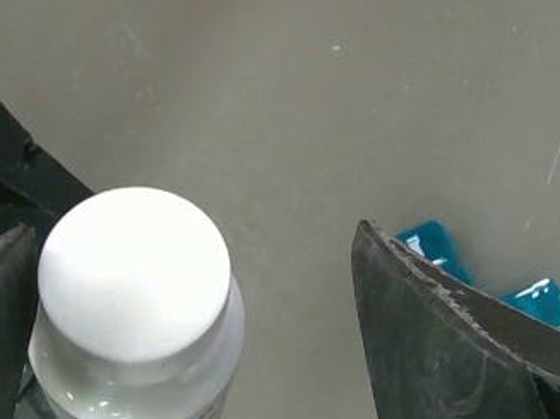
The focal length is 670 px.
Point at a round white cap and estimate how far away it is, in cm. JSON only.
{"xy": [136, 267], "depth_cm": 13.4}
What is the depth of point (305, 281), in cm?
45.5
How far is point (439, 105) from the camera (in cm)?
45.9
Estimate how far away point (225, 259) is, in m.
0.137
